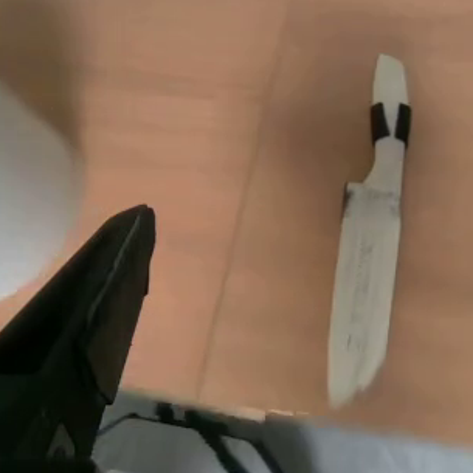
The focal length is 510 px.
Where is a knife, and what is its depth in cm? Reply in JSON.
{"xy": [365, 292], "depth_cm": 37.1}
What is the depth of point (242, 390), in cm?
36.4
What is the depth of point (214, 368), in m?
0.370
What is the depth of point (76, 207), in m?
0.415
